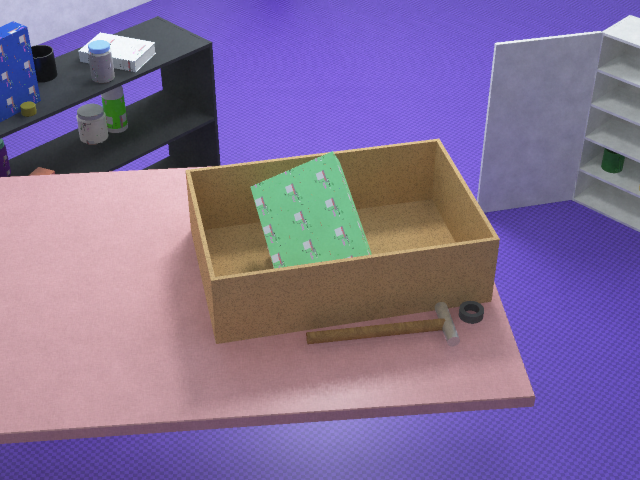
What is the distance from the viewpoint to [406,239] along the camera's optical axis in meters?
2.430

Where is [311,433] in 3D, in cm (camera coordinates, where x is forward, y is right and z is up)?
(297.9, -2.4, -55.1)

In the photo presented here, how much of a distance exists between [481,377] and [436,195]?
58.2cm

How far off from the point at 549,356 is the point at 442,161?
3.453 ft

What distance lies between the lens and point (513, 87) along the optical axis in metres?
3.521

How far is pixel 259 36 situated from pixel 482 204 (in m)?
1.668

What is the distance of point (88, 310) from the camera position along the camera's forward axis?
7.334ft

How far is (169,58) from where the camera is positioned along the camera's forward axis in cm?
309.3

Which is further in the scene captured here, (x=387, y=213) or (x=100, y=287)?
(x=387, y=213)

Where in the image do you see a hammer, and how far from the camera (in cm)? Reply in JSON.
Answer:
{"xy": [392, 329], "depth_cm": 215.8}

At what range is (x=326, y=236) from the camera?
2.202 metres

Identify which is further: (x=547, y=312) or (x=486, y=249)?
(x=547, y=312)

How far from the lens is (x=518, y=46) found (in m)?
3.428

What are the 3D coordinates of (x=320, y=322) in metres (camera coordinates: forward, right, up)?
(2.183, 0.001, -0.172)

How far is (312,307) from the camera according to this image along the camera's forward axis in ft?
7.063

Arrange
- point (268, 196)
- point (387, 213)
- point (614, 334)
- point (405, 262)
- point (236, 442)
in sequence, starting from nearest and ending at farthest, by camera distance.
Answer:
point (405, 262)
point (268, 196)
point (387, 213)
point (236, 442)
point (614, 334)

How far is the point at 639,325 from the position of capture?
3344mm

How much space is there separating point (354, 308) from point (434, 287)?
175 millimetres
